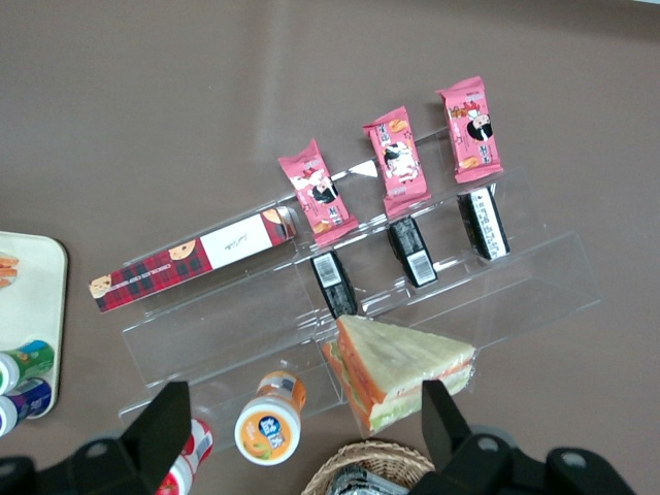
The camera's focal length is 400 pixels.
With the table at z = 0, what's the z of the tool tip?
About 40.6 centimetres
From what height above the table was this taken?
About 55.8 centimetres
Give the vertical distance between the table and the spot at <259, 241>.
About 11.0 centimetres
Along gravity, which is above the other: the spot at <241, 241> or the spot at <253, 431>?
The spot at <253, 431>
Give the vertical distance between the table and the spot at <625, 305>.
About 0.0 centimetres
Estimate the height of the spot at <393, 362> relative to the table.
About 22.4 centimetres
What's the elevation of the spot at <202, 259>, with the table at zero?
About 11.0 centimetres
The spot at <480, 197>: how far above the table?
About 14.7 centimetres
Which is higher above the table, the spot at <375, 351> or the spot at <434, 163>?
The spot at <375, 351>
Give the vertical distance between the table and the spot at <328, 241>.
About 5.4 centimetres
